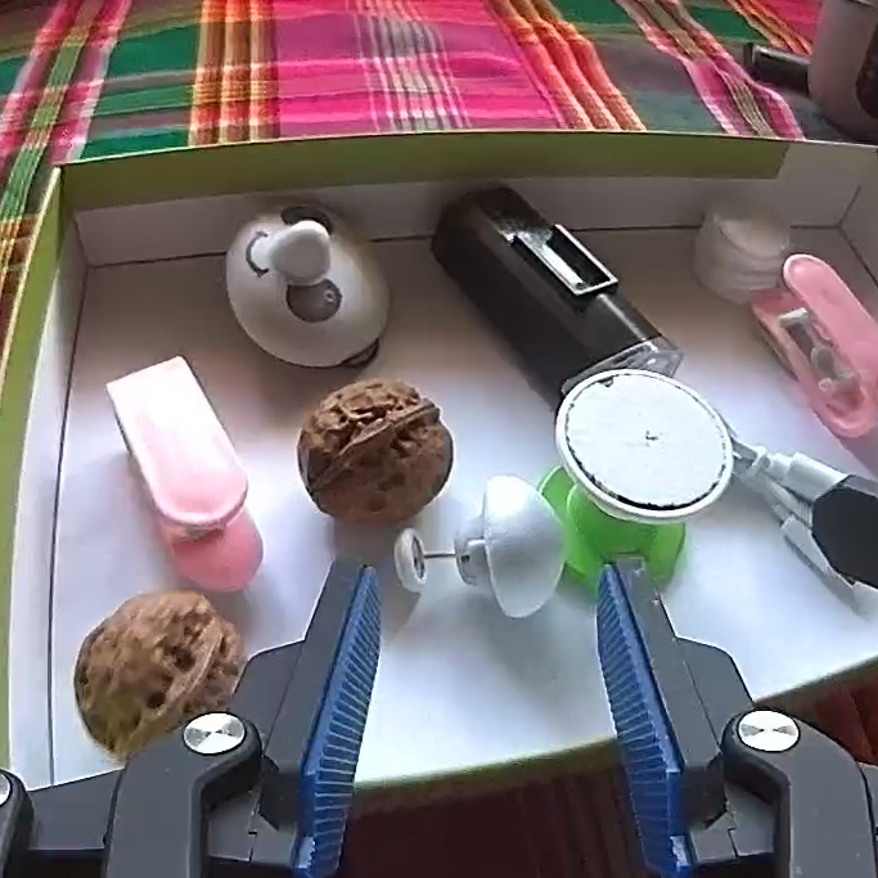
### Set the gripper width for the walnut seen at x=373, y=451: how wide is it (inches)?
I'd put it at 1.2 in.

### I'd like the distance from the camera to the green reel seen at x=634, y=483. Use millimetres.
Looks like 137 mm.

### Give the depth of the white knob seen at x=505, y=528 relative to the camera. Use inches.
It's 5.4 in away.

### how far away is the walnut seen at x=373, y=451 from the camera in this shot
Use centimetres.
Somewhere near 14.7 cm.

